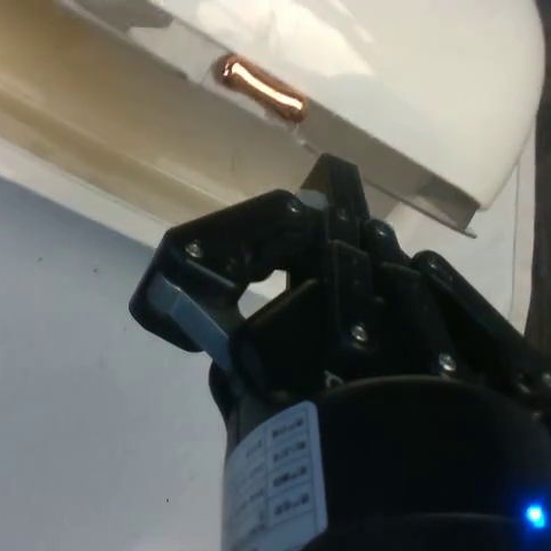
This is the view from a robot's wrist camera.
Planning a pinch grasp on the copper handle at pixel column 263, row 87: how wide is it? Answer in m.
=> Around 0.012 metres
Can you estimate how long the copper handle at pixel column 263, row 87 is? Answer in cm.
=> Around 4.5 centimetres
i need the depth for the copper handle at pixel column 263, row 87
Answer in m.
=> Around 0.301 metres
